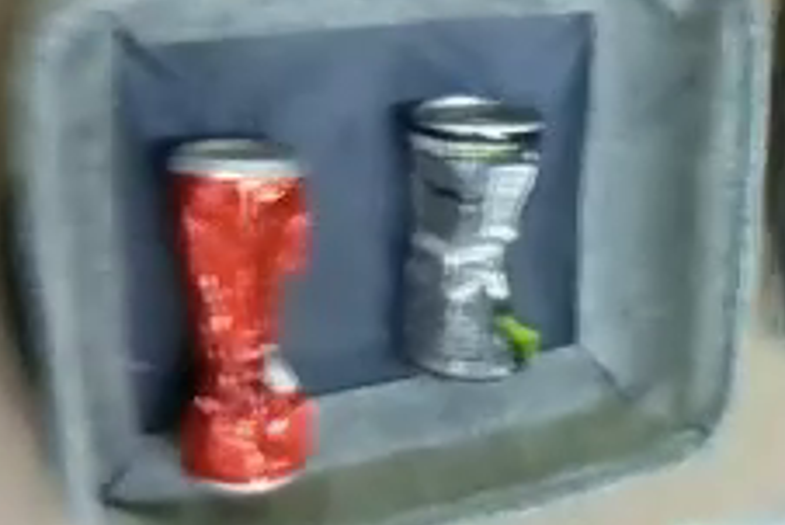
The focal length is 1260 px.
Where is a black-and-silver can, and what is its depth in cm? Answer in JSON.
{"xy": [474, 147], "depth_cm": 47.6}
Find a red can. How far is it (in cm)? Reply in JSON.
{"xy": [241, 196], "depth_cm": 43.4}
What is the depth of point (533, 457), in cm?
54.8
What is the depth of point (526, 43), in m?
0.522
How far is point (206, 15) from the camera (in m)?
0.449
